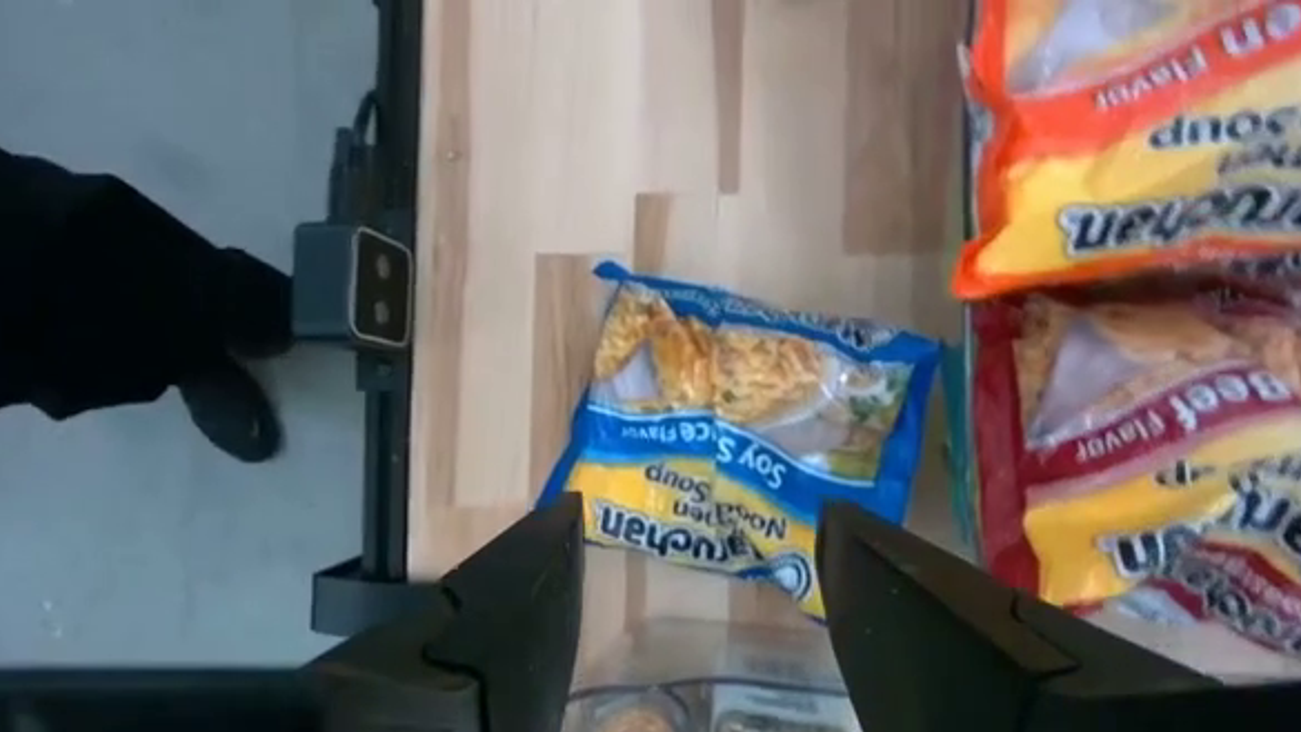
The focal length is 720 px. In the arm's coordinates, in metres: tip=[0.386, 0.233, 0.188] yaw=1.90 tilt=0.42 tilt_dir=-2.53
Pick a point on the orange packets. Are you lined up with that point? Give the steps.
Orange packets: pixel (1170, 190)
Spot straight below the gripper: (719, 475)
Gap right in the picture ≈ 0.112 m
Gap up in the picture ≈ 0.076 m
Picture right, in the arm's axes = (cos(yaw), sin(yaw)) = (cos(1.90), sin(1.90)) = (-0.323, 0.946)
Picture up, in the arm's axes = (-sin(yaw), cos(yaw)) = (-0.946, -0.323)
Move = gap right * picture right + gap up * picture up = 0.112 * (-0.323, 0.946) + 0.076 * (-0.946, -0.323) = (-0.108, 0.081) m
Target = tip + move = (0.386, 0.233) + (-0.108, 0.081) = (0.278, 0.314) m
Distance to move = sqrt((-0.108)^2 + 0.081^2) = 0.135 m
Lined up (within 0.02 m)? 0.135 >= 0.02, so no
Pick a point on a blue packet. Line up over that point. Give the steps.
Blue packet: pixel (746, 437)
Spot straight below the gripper: (719, 475)
Gap right in the picture ≈ 0.009 m
Gap up in the picture ≈ 0.015 m
Picture right, in the arm's axes = (cos(yaw), sin(yaw)) = (cos(1.90), sin(1.90)) = (-0.323, 0.946)
Picture up, in the arm's axes = (-sin(yaw), cos(yaw)) = (-0.946, -0.323)
Move = gap right * picture right + gap up * picture up = 0.009 * (-0.323, 0.946) + 0.015 * (-0.946, -0.323) = (-0.017, 0.004) m
Target = tip + move = (0.386, 0.233) + (-0.017, 0.004) = (0.369, 0.237) m
Distance to move = sqrt((-0.017)^2 + 0.004^2) = 0.017 m
Lined up to begin with (within 0.02 m)? 0.017 < 0.02, so yes
